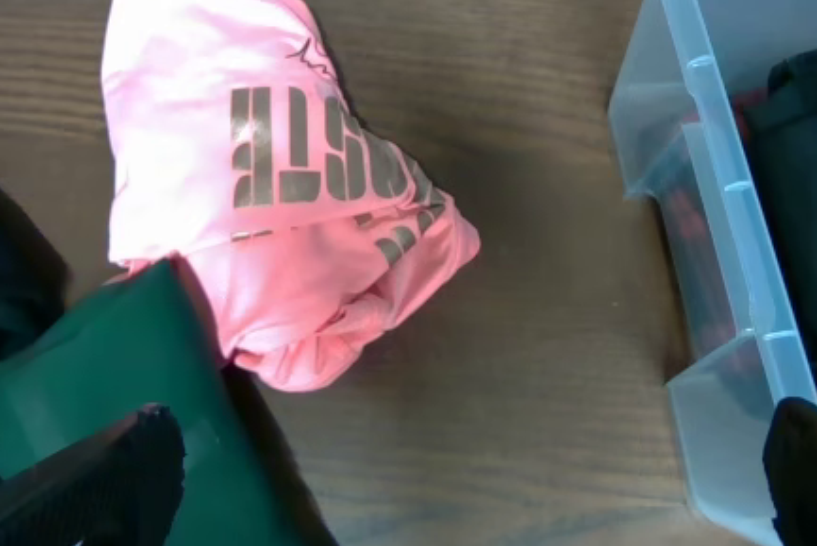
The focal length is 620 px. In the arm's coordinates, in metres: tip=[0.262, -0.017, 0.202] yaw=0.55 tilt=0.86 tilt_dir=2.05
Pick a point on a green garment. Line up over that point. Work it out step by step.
Green garment: at (61, 414)
Spot straight below the gripper: (419, 459)
Offset right in the image ≈ -0.147 m
Offset up in the image ≈ 0.014 m
Image right, in the arm's axes = (cos(yaw), sin(yaw)) = (cos(0.55), sin(0.55)) = (0.853, 0.523)
Image up, in the arm's axes = (-sin(yaw), cos(yaw)) = (-0.523, 0.853)
Move = offset right × image right + offset up × image up = -0.147 × (0.853, 0.523) + 0.014 × (-0.523, 0.853) = (-0.133, -0.065) m
Target = tip + move = (0.262, -0.017) + (-0.133, -0.065) = (0.129, -0.082) m
Length of the move = √((-0.133)² + (-0.065)²) = 0.148 m
Lined up to begin with (within 0.02 m)? 0.148 ≥ 0.02, so no
